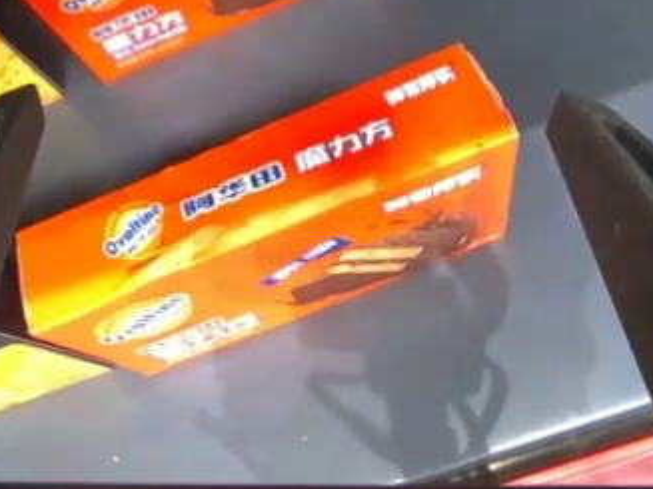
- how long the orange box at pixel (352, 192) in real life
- Roughly 17.3 cm.
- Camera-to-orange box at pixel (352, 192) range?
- Roughly 21.2 cm.
